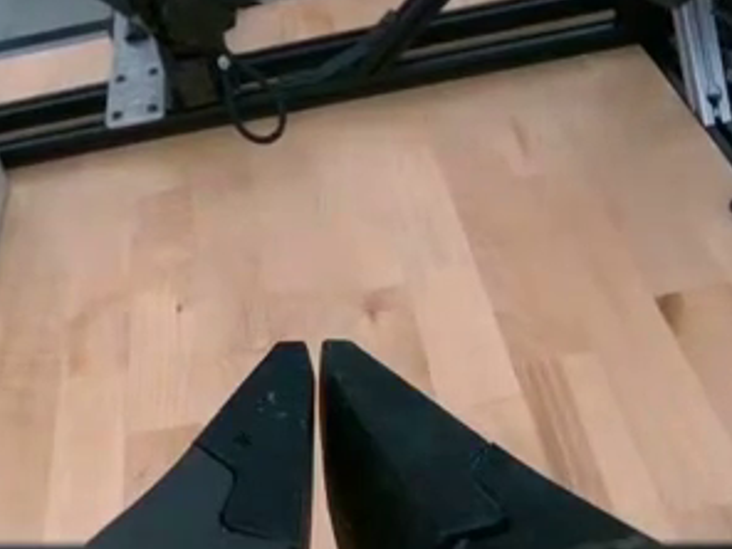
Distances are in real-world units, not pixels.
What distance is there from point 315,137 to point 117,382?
0.26m

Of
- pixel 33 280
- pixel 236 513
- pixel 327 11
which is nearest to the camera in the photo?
pixel 236 513

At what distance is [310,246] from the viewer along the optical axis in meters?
0.56

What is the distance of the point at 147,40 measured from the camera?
28.08 inches

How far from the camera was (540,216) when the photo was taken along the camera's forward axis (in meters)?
0.56

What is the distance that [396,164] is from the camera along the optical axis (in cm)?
61.1

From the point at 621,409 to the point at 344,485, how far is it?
40.1 cm

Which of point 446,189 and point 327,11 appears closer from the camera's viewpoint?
point 446,189

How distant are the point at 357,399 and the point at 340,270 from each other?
45.8cm

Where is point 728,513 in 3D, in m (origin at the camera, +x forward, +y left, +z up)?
(0.424, -0.173, -0.116)

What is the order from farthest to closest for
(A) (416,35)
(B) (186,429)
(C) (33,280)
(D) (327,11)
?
(D) (327,11), (A) (416,35), (C) (33,280), (B) (186,429)

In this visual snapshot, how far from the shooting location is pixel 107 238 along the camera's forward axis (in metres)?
0.59

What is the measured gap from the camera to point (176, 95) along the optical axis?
0.65m

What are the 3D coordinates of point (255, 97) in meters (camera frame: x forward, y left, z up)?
(0.656, 0.092, 0.147)

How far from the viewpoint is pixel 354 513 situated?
0.09 m

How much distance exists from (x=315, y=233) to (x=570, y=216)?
0.17m

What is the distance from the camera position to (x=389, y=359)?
0.50 metres

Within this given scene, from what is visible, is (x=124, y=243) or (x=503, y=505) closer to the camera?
(x=503, y=505)

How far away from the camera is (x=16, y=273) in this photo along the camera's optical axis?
57.0 cm

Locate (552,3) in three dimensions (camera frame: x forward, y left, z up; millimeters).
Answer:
(699, -154, 228)

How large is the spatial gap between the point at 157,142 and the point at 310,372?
0.60 meters

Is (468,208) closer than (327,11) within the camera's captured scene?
Yes

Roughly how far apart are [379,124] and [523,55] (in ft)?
0.43
